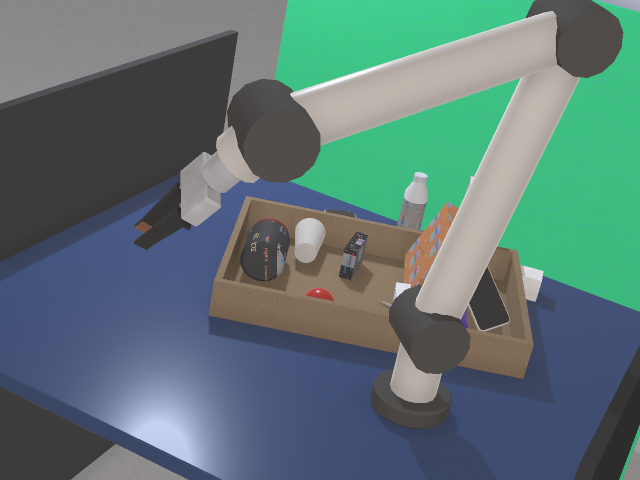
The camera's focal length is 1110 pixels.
**Compare the depth of the surface at (521, 335) and the bottle at (414, 203). Which is farther?**
bottle at (414, 203)

**Find the real distance, not the image one, between the bottle at (414, 203) and the box at (353, 255). Measure in m.**
0.29

**Distance from camera to the jar at (265, 250): does it exceed 1 m? Write 1 for yes and 0 for no.**
1

**Is the box at (353, 255) nearer than 4.3 m to the camera or not? Write 1 for yes and 0 for no.**
1

**What is the depth value of the cup at (308, 239)? Measure in m.**
2.29

